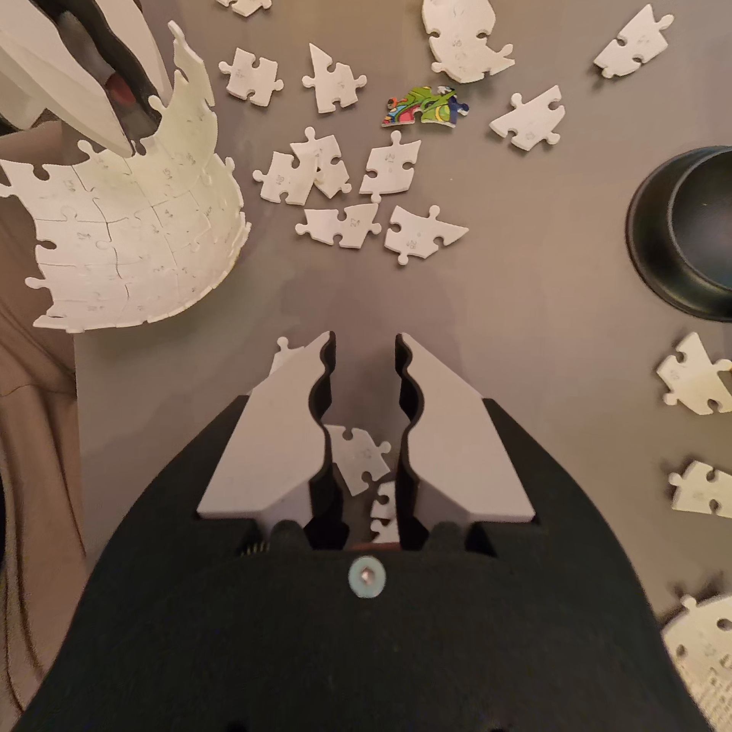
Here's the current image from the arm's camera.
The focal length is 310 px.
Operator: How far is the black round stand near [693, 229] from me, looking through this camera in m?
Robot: It's roughly 0.146 m from the lens.
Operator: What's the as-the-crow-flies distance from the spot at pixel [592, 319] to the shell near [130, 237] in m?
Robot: It's about 0.243 m.
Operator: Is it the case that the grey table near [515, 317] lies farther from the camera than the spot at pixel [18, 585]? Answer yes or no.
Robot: no
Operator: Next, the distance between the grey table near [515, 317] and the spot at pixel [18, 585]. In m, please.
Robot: roughly 0.338 m
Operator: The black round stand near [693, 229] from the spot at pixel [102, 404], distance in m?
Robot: Best guess: 0.315 m.
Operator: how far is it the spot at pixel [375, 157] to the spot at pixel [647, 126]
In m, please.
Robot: They're about 0.146 m apart.
